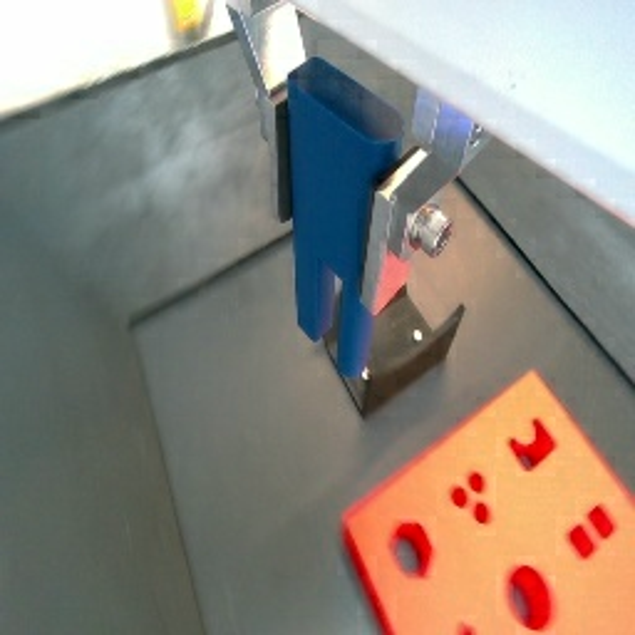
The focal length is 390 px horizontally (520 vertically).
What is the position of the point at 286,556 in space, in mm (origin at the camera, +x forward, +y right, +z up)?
(372, -23, -171)

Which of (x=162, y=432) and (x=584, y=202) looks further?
(x=584, y=202)

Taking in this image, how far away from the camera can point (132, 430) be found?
15.75 inches

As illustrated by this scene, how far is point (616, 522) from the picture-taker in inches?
13.12

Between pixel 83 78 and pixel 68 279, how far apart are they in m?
0.22

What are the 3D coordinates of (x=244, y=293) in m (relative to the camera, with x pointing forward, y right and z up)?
(0.510, -0.086, 0.026)

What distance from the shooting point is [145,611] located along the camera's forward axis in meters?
0.31

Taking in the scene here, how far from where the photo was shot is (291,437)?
42.4 cm

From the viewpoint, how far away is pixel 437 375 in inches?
17.86

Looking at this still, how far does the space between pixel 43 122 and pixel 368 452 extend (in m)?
0.46

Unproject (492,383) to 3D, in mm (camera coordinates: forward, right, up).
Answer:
(448, 211, -55)

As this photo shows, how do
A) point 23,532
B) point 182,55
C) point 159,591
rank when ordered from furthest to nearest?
point 182,55 > point 159,591 > point 23,532

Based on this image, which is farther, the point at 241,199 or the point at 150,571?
the point at 241,199

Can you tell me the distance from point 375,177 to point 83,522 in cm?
32.8

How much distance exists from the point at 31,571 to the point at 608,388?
57.3cm

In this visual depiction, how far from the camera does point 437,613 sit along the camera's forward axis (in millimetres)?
306

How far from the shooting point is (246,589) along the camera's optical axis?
1.182 feet

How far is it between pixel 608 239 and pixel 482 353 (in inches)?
7.35

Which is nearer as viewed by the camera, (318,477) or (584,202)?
(318,477)

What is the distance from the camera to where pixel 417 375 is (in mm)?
443

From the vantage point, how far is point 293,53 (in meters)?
0.12

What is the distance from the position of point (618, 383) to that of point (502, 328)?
0.13 metres

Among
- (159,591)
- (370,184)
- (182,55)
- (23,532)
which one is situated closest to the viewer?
(370,184)
